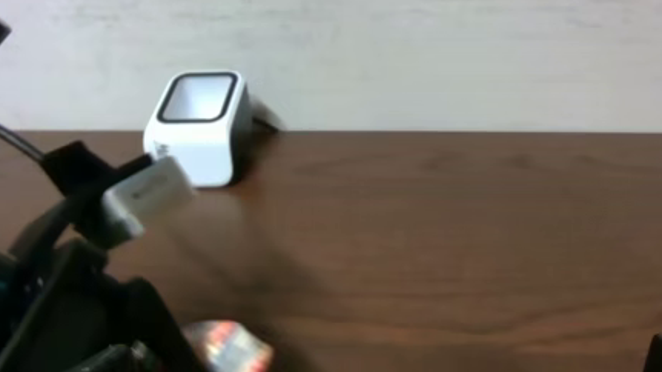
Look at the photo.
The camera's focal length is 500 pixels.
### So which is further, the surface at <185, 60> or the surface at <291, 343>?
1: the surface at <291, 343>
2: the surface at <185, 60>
2

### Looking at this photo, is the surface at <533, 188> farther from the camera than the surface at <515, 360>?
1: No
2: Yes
2

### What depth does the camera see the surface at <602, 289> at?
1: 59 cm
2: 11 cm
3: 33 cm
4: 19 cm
3

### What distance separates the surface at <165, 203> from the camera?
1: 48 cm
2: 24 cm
2

